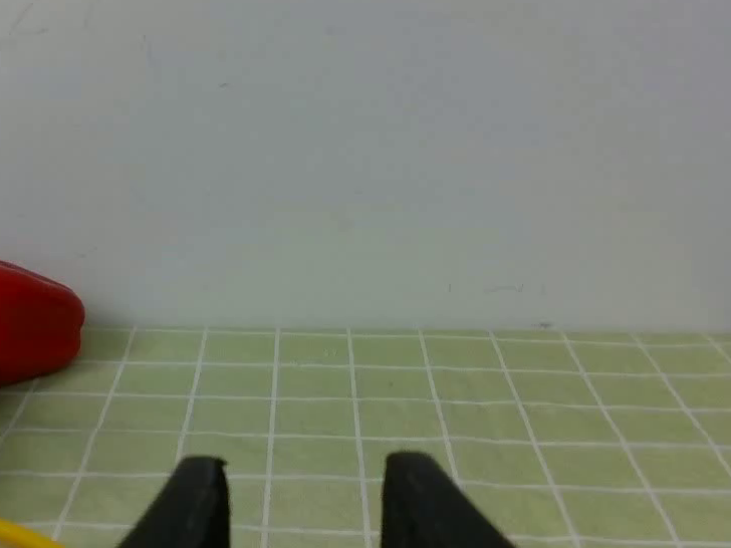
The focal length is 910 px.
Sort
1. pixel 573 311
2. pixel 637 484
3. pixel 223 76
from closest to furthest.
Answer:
pixel 637 484 → pixel 223 76 → pixel 573 311

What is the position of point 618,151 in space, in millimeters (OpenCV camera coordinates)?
(156, -76, 586)

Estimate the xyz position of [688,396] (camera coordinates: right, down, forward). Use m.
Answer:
(0.192, 0.074, 0.567)

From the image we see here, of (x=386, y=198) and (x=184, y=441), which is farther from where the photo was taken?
(x=386, y=198)

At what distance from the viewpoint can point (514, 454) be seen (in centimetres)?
49.7

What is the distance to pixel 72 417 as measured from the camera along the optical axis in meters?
0.51

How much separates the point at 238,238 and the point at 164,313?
0.08m

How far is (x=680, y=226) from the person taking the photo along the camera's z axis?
2.010ft

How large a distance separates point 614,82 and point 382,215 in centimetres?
15.9

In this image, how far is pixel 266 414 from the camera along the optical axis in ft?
1.70

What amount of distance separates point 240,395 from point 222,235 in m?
0.11

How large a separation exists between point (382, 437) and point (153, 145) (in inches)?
8.98

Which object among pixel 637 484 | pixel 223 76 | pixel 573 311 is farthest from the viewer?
pixel 573 311

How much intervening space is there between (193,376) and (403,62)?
0.752 ft

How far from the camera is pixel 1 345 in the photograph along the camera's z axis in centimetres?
51.3

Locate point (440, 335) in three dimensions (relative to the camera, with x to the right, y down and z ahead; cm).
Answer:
(5.0, 4.2, 62.5)

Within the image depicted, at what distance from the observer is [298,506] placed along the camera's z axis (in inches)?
17.45

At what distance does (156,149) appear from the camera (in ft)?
1.84

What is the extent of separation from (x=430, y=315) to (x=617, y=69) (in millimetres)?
195

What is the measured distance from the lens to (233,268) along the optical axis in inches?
23.68

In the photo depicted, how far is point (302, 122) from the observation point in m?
0.56

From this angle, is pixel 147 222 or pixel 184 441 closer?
pixel 184 441

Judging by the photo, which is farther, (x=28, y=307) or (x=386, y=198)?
(x=386, y=198)
